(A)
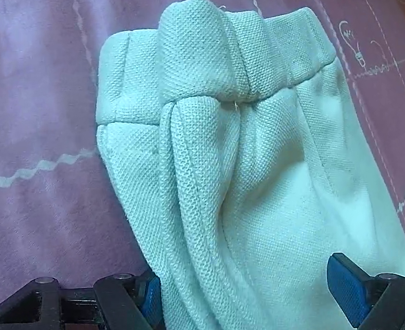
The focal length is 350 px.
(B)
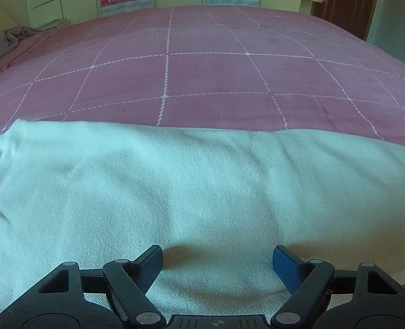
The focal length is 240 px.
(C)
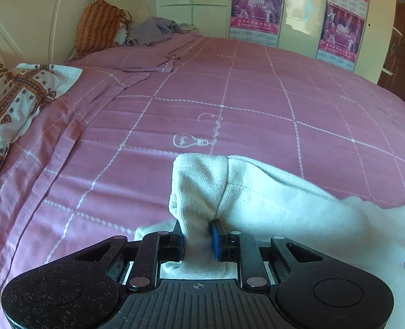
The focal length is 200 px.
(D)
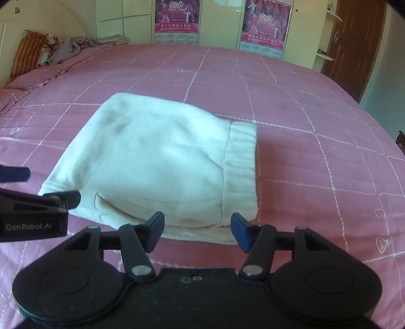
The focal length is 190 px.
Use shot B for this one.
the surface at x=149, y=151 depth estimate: 8.7 inches
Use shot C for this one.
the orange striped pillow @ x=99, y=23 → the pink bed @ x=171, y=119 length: 25.4 inches
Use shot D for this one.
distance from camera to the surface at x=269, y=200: 10.3 inches
